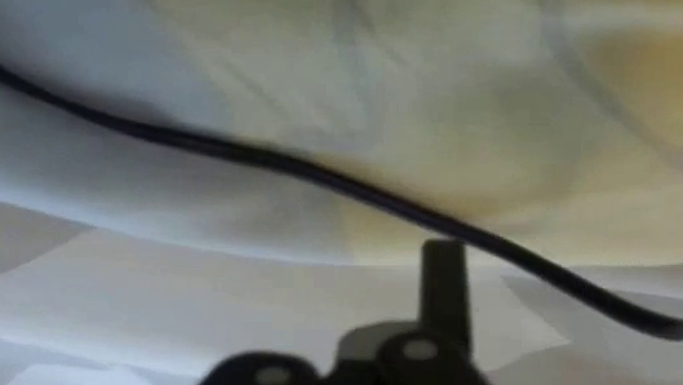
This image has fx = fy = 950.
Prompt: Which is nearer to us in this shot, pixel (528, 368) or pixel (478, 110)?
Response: pixel (478, 110)

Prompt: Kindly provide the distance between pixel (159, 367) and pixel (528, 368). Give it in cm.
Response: ~12.8 cm

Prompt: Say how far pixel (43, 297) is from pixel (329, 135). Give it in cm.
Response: ~13.9 cm

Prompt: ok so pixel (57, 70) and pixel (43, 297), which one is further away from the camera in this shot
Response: pixel (43, 297)

